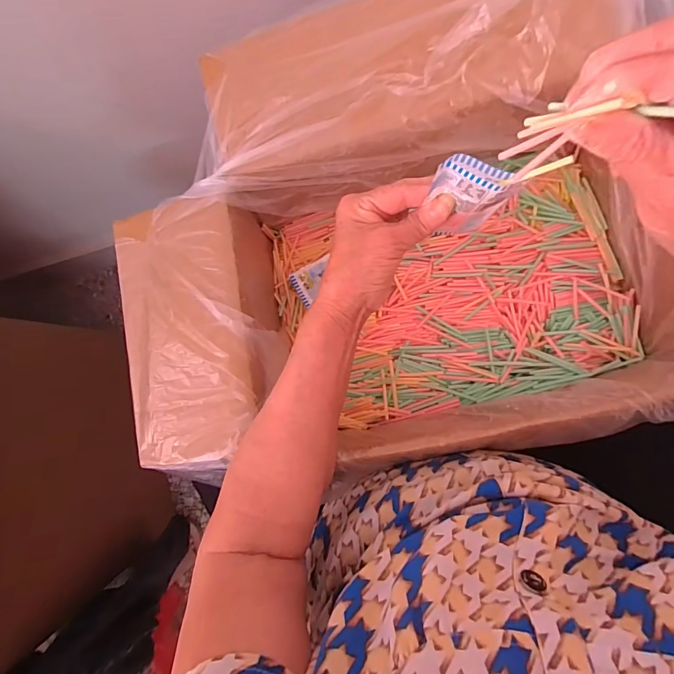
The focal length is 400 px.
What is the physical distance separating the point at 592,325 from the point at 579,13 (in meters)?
0.284

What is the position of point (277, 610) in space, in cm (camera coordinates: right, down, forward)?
(-3.8, 16.8, 25.2)

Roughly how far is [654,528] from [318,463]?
0.253 metres

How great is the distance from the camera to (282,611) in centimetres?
25.4

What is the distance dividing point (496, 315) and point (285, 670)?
1.231 feet

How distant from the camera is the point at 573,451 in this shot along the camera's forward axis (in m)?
0.545

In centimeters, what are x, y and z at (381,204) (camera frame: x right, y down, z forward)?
(3.3, -10.2, 30.6)

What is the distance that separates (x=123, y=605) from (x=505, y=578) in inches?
25.51

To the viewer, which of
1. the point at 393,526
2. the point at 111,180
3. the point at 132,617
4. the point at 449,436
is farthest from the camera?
the point at 111,180

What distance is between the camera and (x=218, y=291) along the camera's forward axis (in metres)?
0.355

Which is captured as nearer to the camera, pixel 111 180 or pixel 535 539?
pixel 535 539

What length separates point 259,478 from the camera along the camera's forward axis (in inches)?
11.74

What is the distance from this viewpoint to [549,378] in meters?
0.441

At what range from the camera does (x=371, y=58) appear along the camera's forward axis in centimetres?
34.4

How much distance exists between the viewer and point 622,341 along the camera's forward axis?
43.6 centimetres

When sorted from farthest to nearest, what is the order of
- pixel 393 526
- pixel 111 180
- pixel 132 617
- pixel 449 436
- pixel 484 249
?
pixel 111 180 → pixel 132 617 → pixel 484 249 → pixel 449 436 → pixel 393 526

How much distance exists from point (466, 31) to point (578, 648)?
422 mm

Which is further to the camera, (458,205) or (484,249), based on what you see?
(484,249)

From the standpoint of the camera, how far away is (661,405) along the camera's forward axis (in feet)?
1.093

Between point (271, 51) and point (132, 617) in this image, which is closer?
point (271, 51)

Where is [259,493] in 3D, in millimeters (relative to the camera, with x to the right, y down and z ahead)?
(-58, 113, 295)

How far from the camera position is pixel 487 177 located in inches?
10.45

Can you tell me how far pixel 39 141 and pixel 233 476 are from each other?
2.660ft
